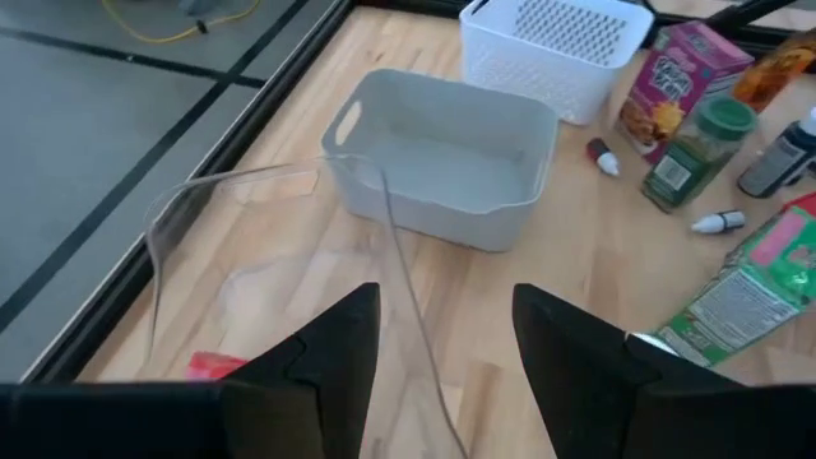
**Distance between end-effector fingertips and the pink cereal box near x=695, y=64?**
405 mm

**left or right to line up w/ the grey bin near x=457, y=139?**
Right

**Please give the horizontal and the vertical move that line up the jaws with the white basket near x=559, y=68.**
148 mm right, 72 mm up

**Tell me which way, left or right, the TCP should go for the green packet.**
Right

**How far is the grey bin from me, looking through this camera?**
457 mm

**Looking down the gripper's axis, how far ahead of the tips is the white basket near x=559, y=68?**
384 mm

